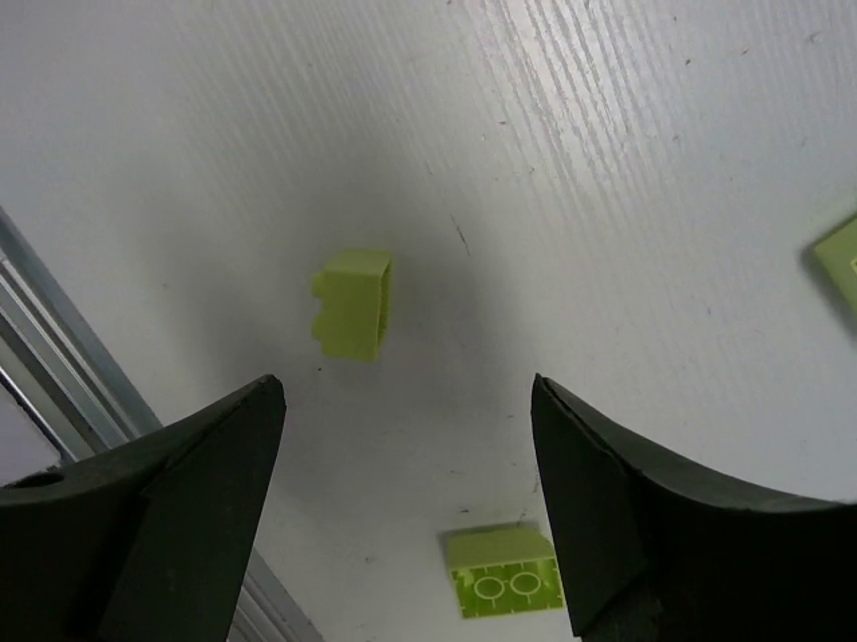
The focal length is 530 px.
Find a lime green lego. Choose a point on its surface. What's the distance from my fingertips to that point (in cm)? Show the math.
Where the fingertips would meet: at (406, 387), depth: about 14.9 cm
Lime green lego: at (504, 571), depth: about 22.6 cm
Forward = object depth - fingertip depth = 22.6 - 14.9 = 7.7 cm
Right of the fingertips: about 3.9 cm
Down from the fingertips: about 8.9 cm
Straight-line distance = sqrt(forward^2 + right^2 + down^2) = sqrt(7.7^2 + 3.9^2 + 8.9^2) = 12.4 cm
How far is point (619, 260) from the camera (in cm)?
19.4
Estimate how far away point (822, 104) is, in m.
0.171
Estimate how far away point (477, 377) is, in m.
0.215
